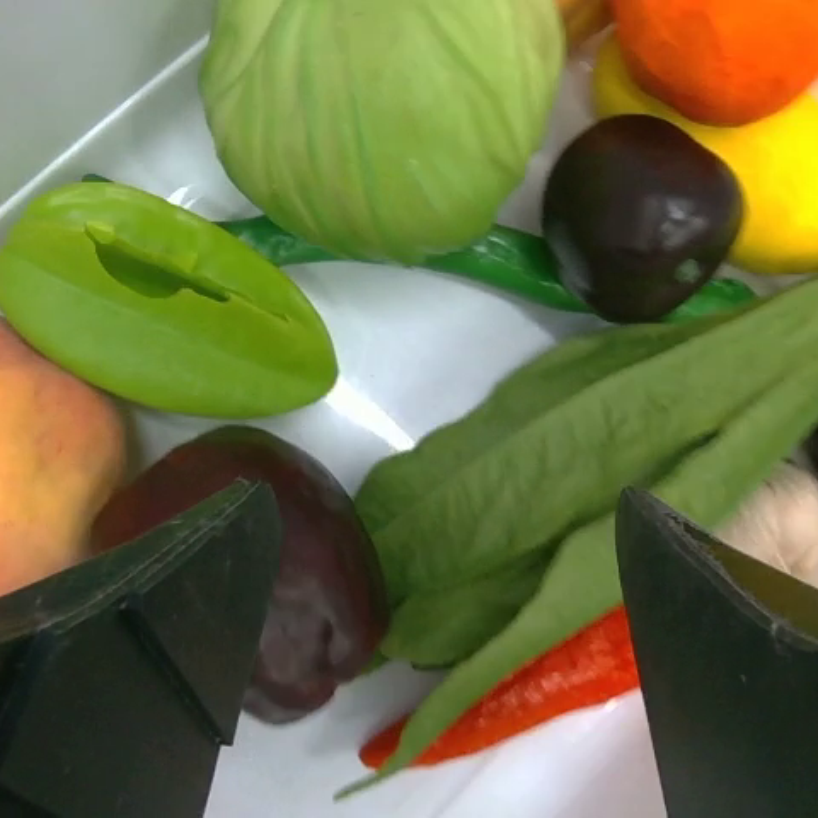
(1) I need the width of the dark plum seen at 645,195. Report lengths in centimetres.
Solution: 5.7 cm
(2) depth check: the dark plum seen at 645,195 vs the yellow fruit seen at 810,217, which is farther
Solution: The yellow fruit
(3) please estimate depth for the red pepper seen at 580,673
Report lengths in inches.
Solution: 10.2 in
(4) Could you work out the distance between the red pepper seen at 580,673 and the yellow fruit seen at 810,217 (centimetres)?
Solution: 18.0 cm
